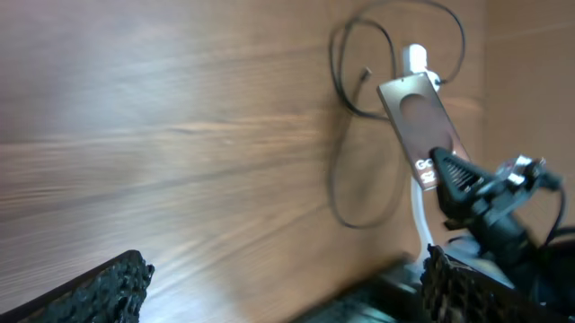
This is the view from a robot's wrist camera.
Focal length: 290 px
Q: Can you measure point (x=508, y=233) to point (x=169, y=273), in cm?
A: 42.8 cm
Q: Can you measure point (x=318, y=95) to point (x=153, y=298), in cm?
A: 40.2 cm
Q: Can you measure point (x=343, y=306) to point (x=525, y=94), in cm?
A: 75.9 cm
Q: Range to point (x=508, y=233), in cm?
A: 33.6 cm
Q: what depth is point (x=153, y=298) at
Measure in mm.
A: 386 mm
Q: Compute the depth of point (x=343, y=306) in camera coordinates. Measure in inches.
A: 22.6 in
